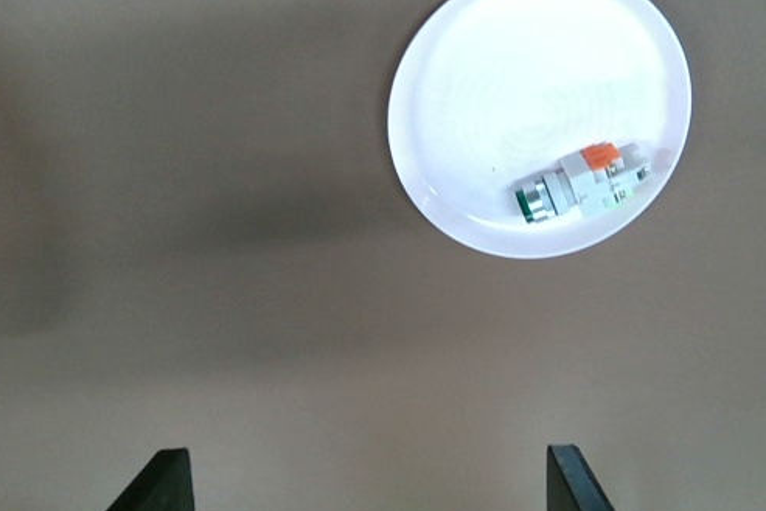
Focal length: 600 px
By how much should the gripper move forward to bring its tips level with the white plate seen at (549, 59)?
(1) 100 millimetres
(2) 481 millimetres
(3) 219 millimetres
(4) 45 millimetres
3
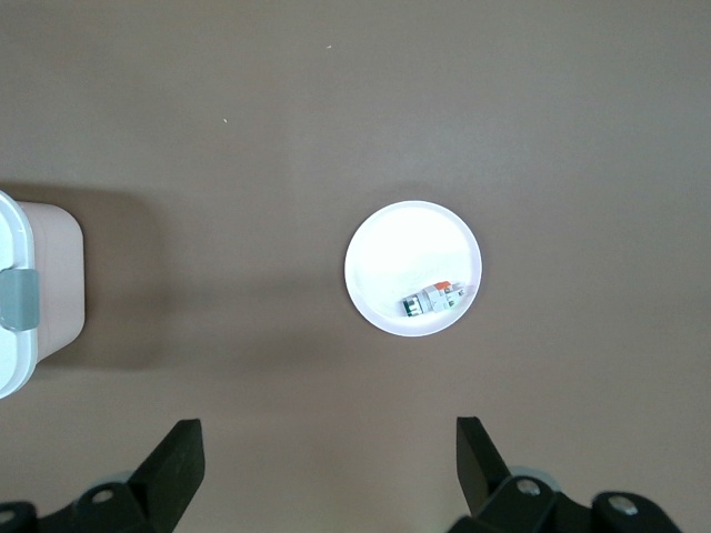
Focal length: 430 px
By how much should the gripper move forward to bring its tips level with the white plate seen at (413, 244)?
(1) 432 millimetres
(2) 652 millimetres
1
